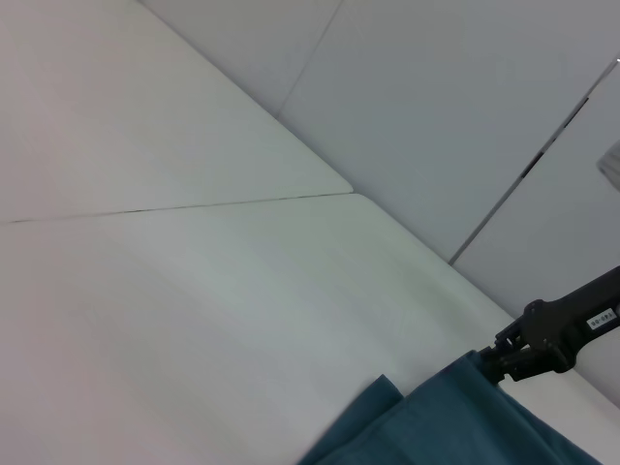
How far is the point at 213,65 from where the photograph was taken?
3.419ft

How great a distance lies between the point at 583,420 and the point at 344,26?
624 millimetres

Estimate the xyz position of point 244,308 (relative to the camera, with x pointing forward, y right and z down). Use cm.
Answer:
(49.2, -4.9, 6.1)

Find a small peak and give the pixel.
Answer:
[475, 373]

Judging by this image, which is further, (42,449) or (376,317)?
(376,317)

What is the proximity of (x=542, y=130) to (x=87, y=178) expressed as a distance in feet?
1.842

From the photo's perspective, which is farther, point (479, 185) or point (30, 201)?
point (479, 185)

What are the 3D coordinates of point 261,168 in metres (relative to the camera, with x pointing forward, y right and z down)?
(0.773, -0.056, -0.089)

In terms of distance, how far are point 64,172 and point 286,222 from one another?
25.1cm

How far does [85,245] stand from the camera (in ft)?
1.470

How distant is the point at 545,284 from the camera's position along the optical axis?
79.2cm

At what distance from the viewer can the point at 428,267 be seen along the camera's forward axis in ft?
2.634

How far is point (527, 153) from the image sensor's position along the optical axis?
30.78 inches

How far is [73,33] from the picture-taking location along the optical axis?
2.623 feet

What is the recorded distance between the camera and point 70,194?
492 millimetres

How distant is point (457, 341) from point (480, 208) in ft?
0.775

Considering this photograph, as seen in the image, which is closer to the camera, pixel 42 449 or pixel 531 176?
pixel 42 449

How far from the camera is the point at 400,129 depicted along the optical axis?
87.2 cm
